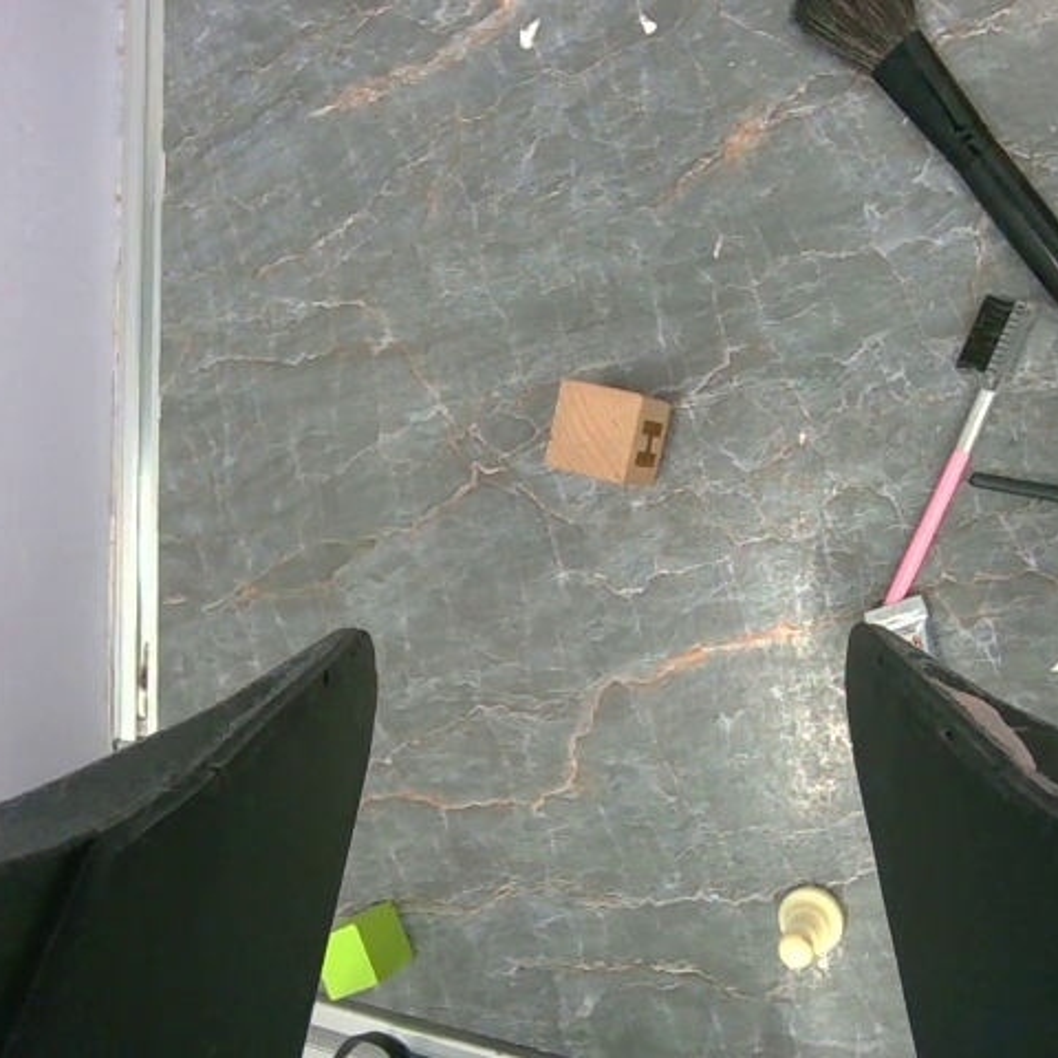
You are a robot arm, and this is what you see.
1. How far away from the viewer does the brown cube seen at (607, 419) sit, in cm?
31.1 centimetres
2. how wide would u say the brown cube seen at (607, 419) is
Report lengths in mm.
37 millimetres
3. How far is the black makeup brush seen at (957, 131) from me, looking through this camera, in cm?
28.8 centimetres
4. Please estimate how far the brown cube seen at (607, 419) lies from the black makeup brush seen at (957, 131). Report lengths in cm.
13.9 centimetres
